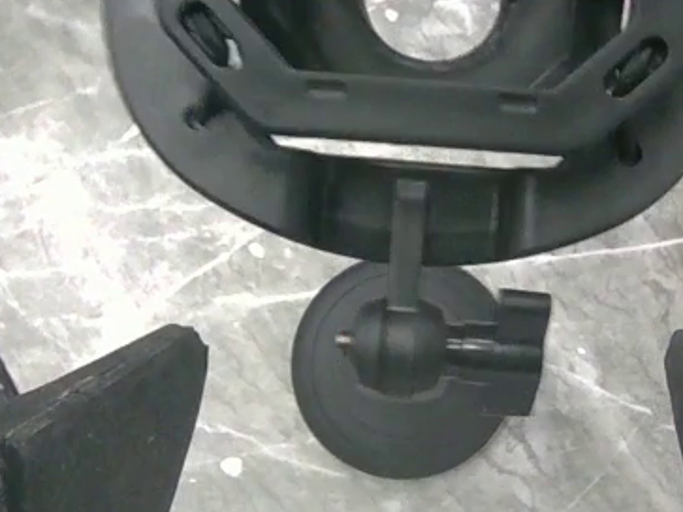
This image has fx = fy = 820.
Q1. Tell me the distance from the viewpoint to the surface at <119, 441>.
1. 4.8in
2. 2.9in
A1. 1.

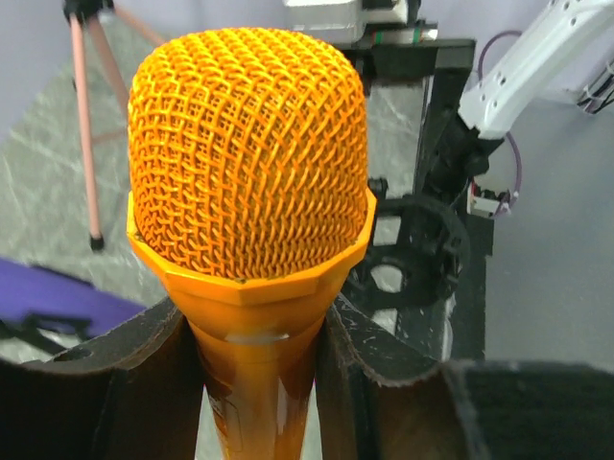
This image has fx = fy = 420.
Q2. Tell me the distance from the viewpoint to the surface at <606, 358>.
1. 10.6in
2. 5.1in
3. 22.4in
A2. 3.

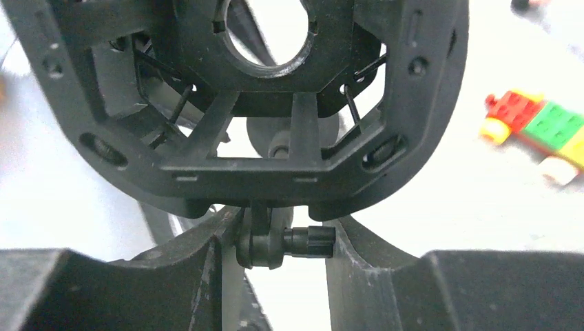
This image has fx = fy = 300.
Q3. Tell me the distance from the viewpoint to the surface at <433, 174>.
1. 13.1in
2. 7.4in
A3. 1.

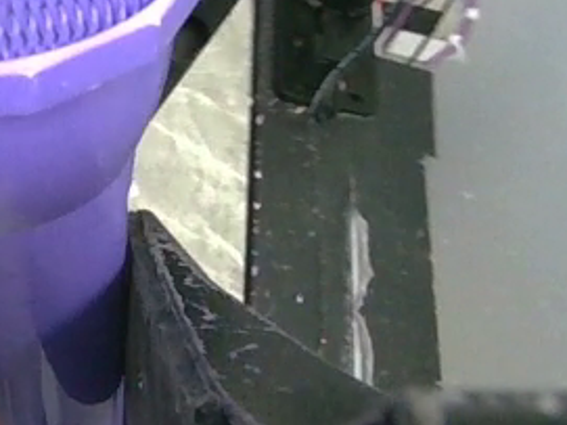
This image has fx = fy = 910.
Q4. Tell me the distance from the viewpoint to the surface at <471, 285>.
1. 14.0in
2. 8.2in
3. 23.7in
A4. 3.

